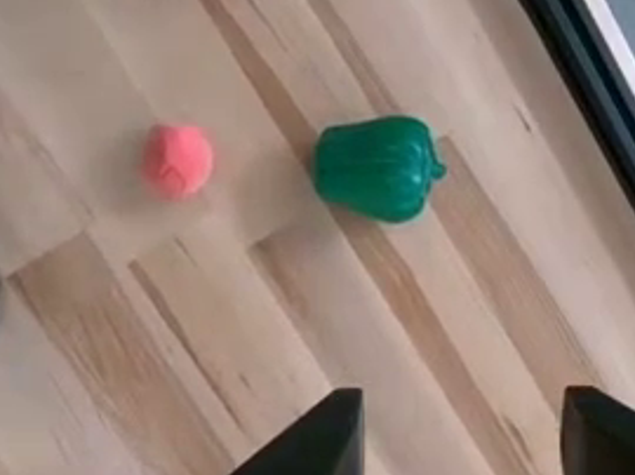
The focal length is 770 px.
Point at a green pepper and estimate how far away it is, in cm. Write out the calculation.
Pixel: (379, 168)
Edges: (311, 169), (445, 169)
Span in the image = 445 − 311 = 134 px
Real span ≈ 6.0 cm
Distance = focal length × real span / span in the image = 770 × 6.0 / 134 = 34.5 cm
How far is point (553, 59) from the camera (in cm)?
39.2
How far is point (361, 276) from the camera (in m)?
0.367
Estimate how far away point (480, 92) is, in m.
0.382
